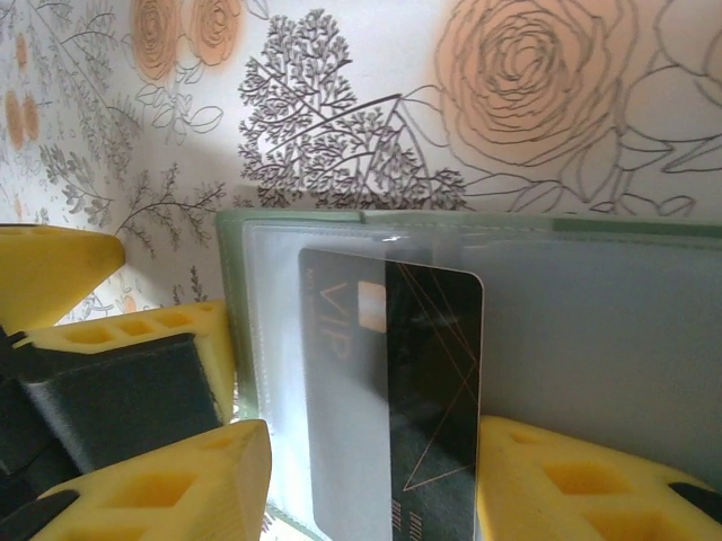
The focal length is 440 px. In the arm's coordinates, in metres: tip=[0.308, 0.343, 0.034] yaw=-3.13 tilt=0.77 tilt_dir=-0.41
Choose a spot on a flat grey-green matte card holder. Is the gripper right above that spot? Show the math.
Flat grey-green matte card holder: at (231, 293)
Where the gripper would land: (403, 417)
Gap right in the picture ~ -0.069 m
Gap up in the picture ~ 0.021 m
Picture right, in the arm's axes = (cos(yaw), sin(yaw)) = (cos(-3.13), sin(-3.13)) = (-1.000, -0.012)
Picture up, in the arm's axes = (-sin(yaw), cos(yaw)) = (0.012, -1.000)
Move = gap right * picture right + gap up * picture up = -0.069 * (-1.000, -0.012) + 0.021 * (0.012, -1.000) = (0.069, -0.020) m
Target = tip + move = (0.308, 0.343) + (0.069, -0.020) = (0.377, 0.323) m
Distance to move = sqrt(0.069**2 + (-0.020)**2) = 0.072 m
Lined up (within 0.02 m)? 0.072 >= 0.02, so no
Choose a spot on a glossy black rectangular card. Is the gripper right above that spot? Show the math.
Glossy black rectangular card: at (423, 361)
Where the gripper would land: (403, 417)
Gap right in the picture ~ 0.006 m
Gap up in the picture ~ 0.015 m
Picture right, in the arm's axes = (cos(yaw), sin(yaw)) = (cos(-3.13), sin(-3.13)) = (-1.000, -0.012)
Picture up, in the arm's axes = (-sin(yaw), cos(yaw)) = (0.012, -1.000)
Move = gap right * picture right + gap up * picture up = 0.006 * (-1.000, -0.012) + 0.015 * (0.012, -1.000) = (-0.006, -0.015) m
Target = tip + move = (0.308, 0.343) + (-0.006, -0.015) = (0.302, 0.328) m
Distance to move = sqrt((-0.006)**2 + (-0.015)**2) = 0.016 m
Lined up (within 0.02 m)? 0.016 < 0.02, so yes
